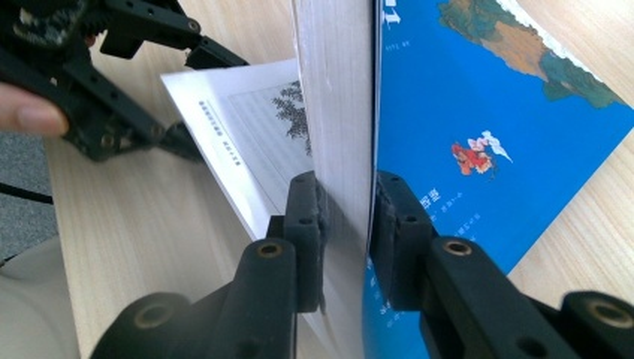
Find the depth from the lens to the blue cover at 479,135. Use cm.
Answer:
22.4 cm
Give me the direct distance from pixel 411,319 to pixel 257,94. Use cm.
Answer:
14.2 cm
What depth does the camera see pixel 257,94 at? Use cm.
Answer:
18.7 cm
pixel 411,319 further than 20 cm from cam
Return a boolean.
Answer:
false
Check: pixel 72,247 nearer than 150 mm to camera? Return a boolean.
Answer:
false
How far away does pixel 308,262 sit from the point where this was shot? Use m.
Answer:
0.078 m
